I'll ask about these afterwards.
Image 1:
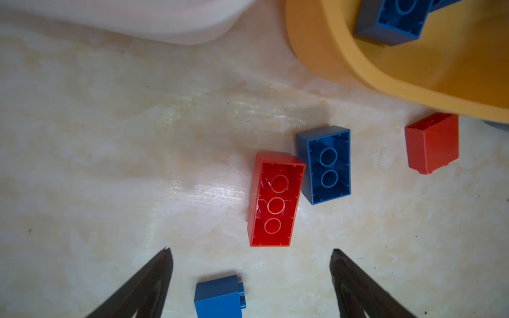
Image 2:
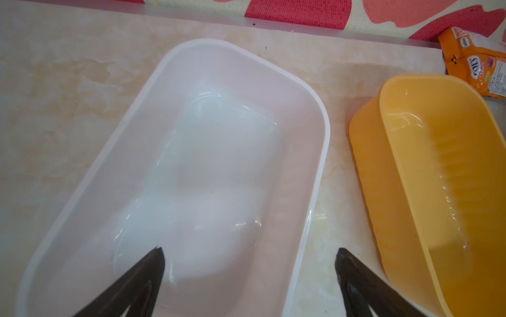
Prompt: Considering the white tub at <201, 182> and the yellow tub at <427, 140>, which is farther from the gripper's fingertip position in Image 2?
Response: yellow tub

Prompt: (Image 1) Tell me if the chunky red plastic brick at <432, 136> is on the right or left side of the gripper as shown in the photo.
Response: right

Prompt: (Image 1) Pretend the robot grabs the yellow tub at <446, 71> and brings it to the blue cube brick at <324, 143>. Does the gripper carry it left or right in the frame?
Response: left

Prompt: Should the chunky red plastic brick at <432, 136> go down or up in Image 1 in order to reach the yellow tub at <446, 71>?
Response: up

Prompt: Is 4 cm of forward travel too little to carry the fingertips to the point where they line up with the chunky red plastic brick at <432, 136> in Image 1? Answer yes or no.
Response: Yes.

